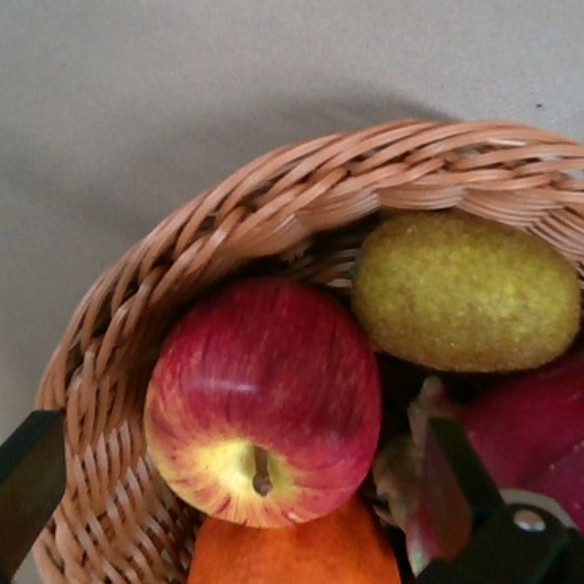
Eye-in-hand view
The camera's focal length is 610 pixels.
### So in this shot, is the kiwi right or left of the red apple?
Right

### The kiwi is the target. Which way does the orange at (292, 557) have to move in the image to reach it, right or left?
Right

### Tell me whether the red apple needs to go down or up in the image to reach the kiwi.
Up

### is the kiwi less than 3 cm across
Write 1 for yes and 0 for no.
0

